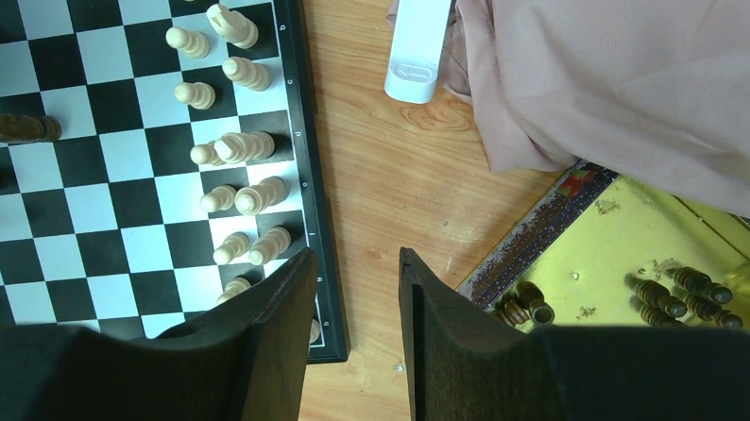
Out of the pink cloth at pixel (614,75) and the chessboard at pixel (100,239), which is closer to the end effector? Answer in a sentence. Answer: The pink cloth is nearer.
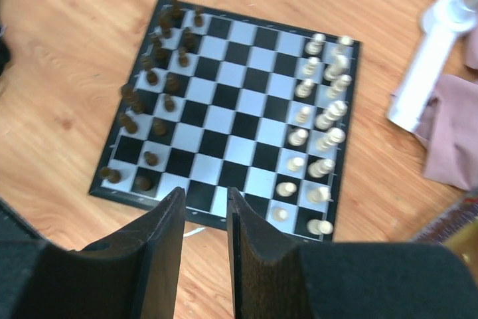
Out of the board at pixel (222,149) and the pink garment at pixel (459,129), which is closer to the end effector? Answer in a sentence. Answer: The board is nearer.
